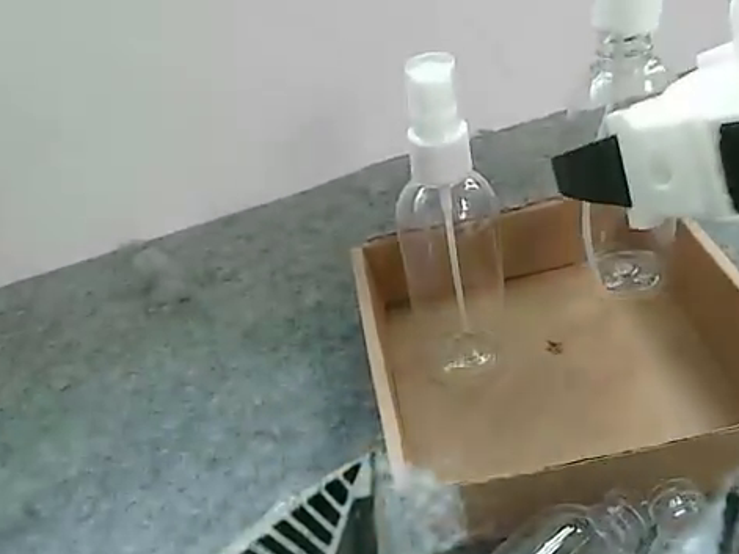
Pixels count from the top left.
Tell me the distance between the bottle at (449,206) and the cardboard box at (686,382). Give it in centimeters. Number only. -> 12.9
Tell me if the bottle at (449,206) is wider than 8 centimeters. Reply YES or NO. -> NO
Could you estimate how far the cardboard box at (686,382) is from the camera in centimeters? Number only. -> 30.6
